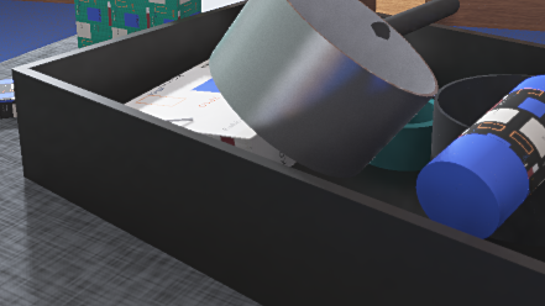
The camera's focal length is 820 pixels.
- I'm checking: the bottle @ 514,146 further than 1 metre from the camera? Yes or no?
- No
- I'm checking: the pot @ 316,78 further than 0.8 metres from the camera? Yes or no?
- No
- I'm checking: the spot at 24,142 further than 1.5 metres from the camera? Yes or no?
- No
